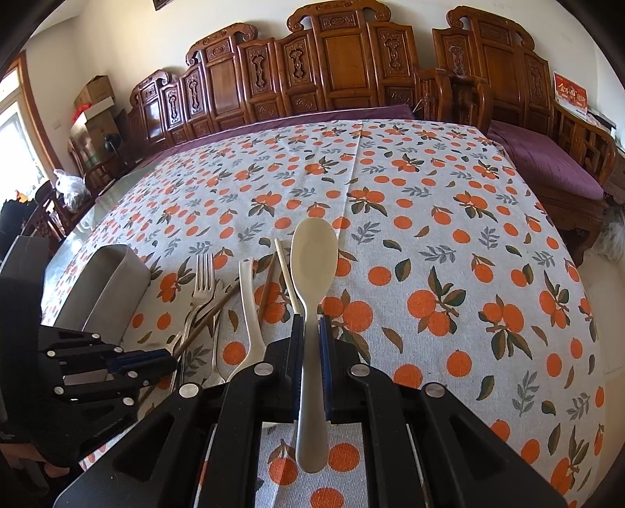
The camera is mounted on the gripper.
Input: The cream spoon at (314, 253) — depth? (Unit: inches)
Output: 6.0 inches
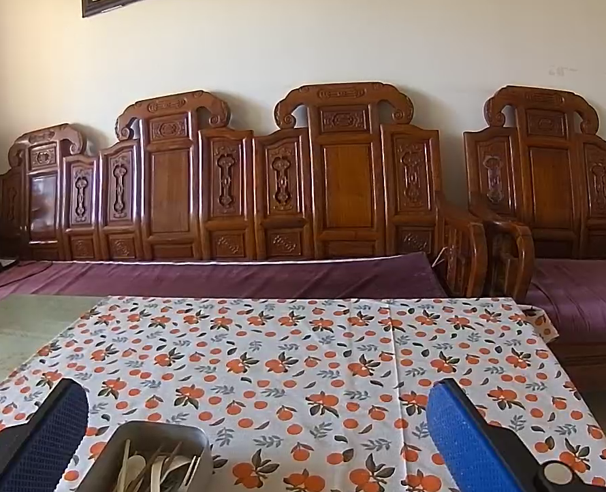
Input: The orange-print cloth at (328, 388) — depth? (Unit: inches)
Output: 24.4 inches
